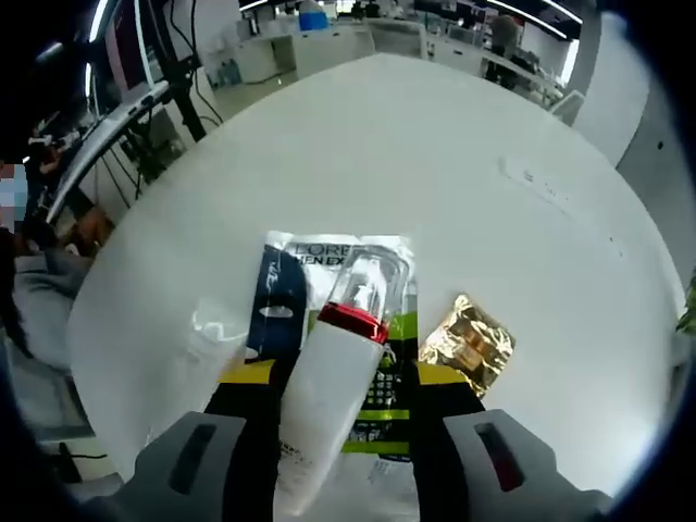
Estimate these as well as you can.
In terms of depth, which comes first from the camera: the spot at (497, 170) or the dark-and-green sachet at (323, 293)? The dark-and-green sachet at (323, 293)
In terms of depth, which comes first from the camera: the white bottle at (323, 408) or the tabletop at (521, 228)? The white bottle
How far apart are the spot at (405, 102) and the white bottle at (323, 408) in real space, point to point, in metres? 0.426 m
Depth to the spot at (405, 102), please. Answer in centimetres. 31.7 cm
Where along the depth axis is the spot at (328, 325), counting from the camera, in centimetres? 11.3 cm
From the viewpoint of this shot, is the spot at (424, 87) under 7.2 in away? No
